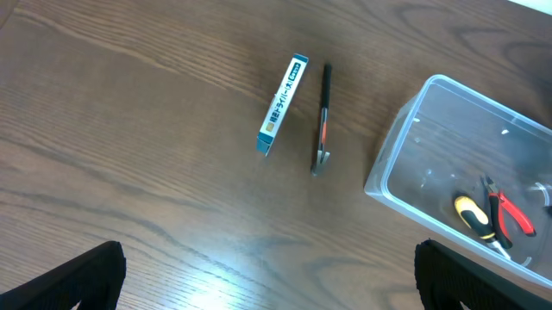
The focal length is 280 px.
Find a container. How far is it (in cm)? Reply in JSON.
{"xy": [459, 139], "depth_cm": 46.0}
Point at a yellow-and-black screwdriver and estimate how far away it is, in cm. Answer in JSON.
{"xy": [472, 214], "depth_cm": 41.0}
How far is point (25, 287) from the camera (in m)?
0.061
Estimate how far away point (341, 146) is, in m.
0.446
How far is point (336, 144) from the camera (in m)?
0.446
